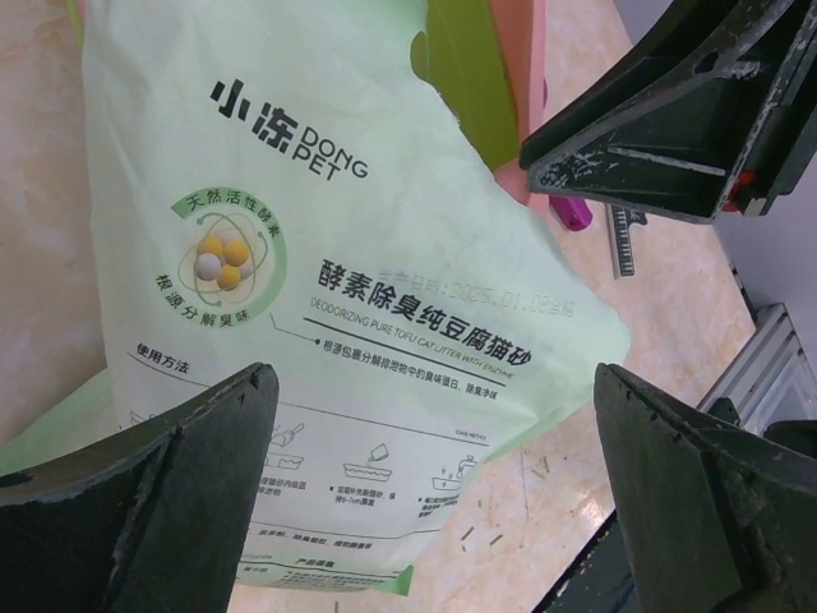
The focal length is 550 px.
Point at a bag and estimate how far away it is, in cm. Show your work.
Position in the image: (318, 245)
Opposite edges: (110, 373), (472, 148)
Size in pixels = sqrt((472 - 110)^2 + (373 - 148)^2) = 426 px
Real size: about 16.9 cm
Depth = focal length * real size / size in pixels = 550 * 16.9 / 426 = 21.8 cm
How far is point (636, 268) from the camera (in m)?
0.603
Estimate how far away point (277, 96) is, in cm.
19.6
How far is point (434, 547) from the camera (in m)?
0.416
